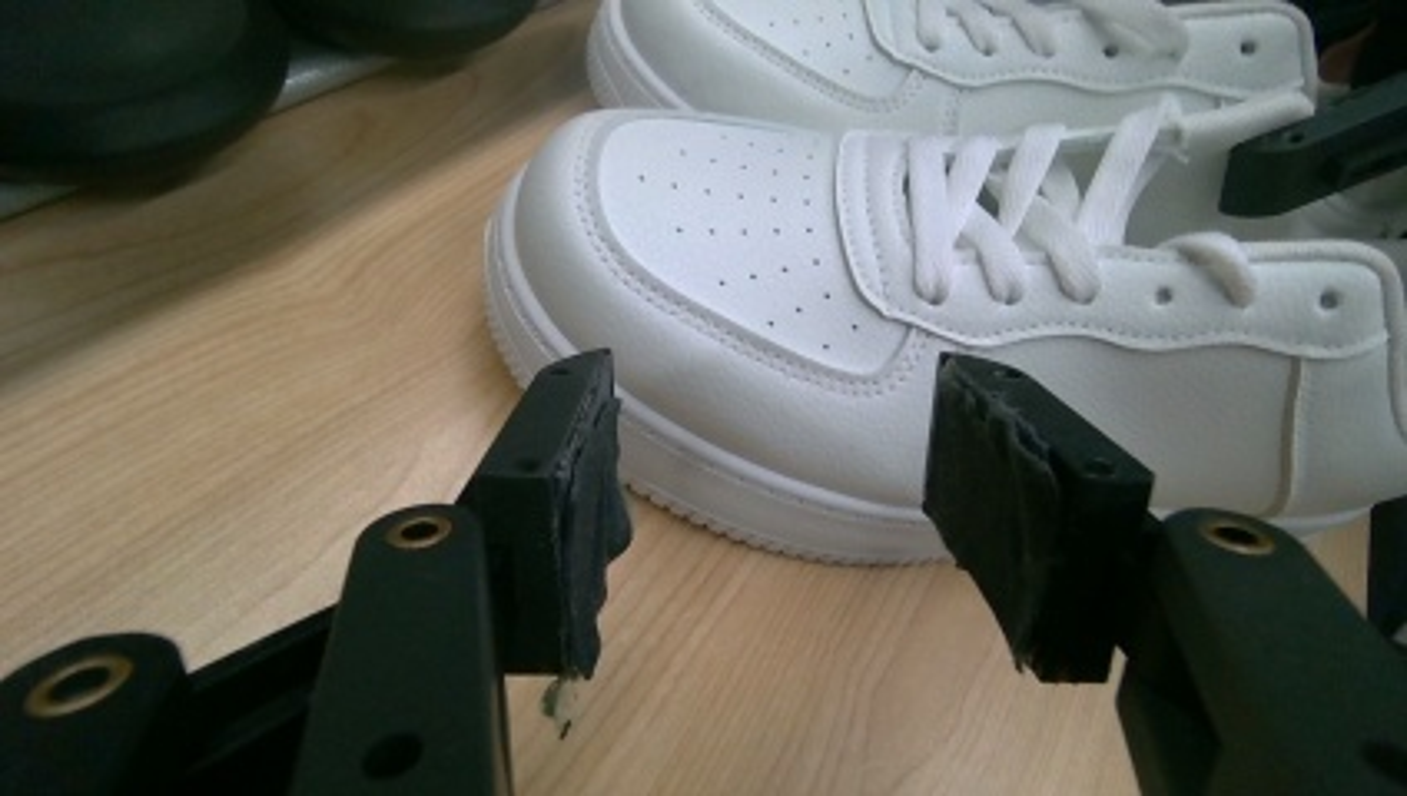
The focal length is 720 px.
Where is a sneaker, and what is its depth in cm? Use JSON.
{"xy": [954, 67], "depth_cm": 20.8}
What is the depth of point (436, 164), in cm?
21.6
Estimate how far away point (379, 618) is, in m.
0.059
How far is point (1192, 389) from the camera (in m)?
0.159
